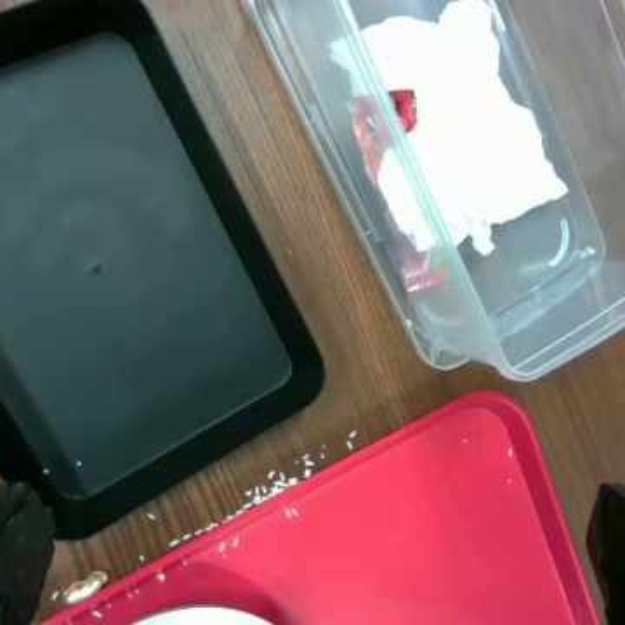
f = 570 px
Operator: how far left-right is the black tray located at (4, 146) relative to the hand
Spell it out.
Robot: nineteen centimetres left
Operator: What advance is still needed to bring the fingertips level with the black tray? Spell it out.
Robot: twenty-seven centimetres
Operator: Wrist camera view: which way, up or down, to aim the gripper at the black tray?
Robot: up
